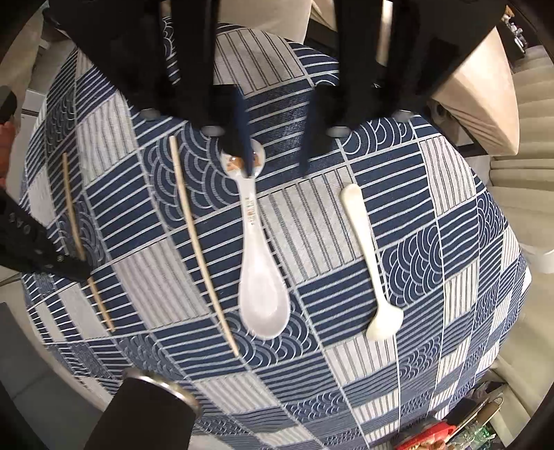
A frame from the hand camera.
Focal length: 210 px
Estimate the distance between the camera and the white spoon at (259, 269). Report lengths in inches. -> 6
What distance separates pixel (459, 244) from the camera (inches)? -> 7
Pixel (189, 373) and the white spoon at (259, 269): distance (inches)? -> 6
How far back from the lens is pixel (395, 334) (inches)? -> 7
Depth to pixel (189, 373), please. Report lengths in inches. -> 7
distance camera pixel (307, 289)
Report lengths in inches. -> 6
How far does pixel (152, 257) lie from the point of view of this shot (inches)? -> 6
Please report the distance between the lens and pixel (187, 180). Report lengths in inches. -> 6
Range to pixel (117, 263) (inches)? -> 6
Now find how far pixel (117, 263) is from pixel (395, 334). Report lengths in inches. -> 11
